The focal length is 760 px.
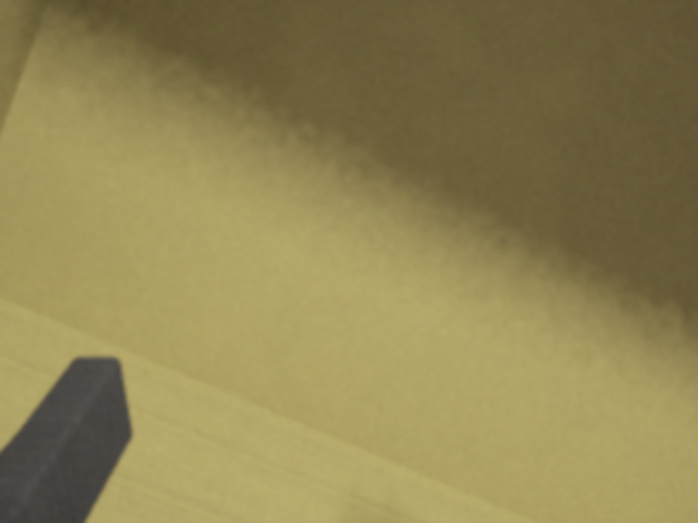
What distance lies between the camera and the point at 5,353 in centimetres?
23.8

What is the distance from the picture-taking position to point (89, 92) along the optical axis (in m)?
0.22

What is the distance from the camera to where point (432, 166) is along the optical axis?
8.71 inches

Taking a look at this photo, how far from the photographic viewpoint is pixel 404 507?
258mm

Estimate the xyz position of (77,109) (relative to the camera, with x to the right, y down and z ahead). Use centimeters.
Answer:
(-7.6, -4.4, 22.4)

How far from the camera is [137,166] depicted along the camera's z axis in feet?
0.76

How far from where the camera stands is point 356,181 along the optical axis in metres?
0.23

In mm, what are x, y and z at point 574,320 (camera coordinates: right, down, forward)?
(72, 19, 241)

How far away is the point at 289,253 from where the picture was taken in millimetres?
239

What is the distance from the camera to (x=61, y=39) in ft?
0.70
